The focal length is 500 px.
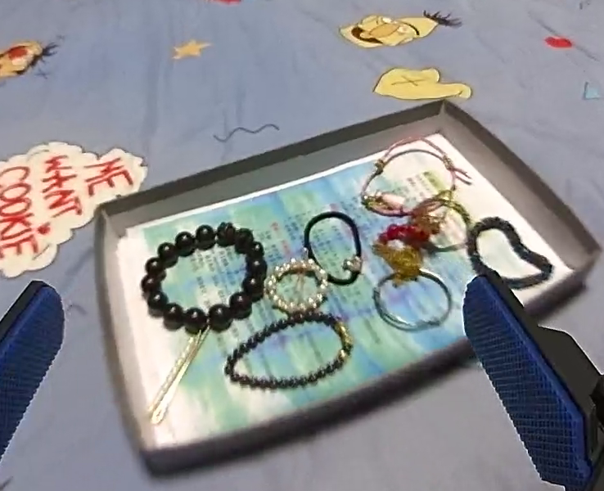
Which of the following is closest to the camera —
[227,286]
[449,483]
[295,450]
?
[449,483]

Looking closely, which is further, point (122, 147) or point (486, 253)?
point (122, 147)

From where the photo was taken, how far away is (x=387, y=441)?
0.253m

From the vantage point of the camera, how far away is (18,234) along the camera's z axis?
35.1 cm

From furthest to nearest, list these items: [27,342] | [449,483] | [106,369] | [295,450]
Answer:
[106,369], [295,450], [449,483], [27,342]

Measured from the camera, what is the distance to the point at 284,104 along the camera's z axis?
1.519 feet

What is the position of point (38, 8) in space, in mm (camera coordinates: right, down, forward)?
(-424, -363, 658)

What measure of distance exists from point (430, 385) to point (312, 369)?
6.8 centimetres

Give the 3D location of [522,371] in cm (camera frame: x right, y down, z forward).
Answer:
(4.2, 2.6, 8.9)

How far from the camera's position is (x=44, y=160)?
0.407m

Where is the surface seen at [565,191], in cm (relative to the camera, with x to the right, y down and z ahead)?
(21.3, -3.5, 36.6)

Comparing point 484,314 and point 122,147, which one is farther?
point 122,147

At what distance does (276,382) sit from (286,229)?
121mm

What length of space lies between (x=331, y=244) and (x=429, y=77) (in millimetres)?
247

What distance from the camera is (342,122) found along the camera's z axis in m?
0.438

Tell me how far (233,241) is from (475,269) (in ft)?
0.544

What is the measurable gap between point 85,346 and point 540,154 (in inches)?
15.09

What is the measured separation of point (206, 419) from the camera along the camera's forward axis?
0.266m

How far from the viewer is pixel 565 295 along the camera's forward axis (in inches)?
11.84

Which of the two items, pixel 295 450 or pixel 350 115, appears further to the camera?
pixel 350 115

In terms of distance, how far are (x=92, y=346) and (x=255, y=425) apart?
12.5 centimetres

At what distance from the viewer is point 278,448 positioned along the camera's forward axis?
0.836 feet

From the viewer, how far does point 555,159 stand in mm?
395
